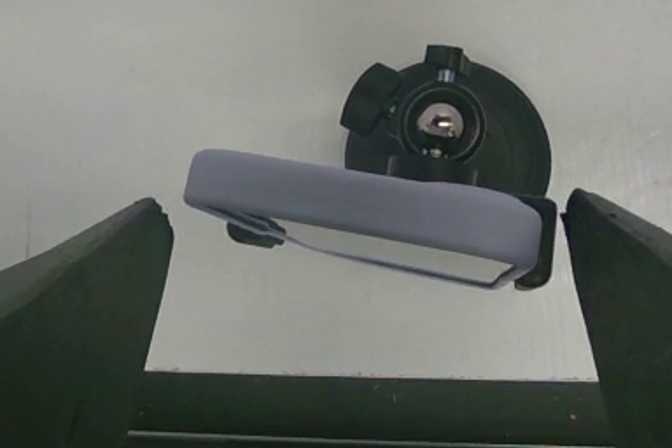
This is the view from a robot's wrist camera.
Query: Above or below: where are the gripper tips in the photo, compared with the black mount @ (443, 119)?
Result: below
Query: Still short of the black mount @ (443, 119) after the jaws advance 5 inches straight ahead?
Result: no
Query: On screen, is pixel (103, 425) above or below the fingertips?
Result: below
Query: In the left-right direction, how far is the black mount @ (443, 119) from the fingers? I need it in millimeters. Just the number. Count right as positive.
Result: +24
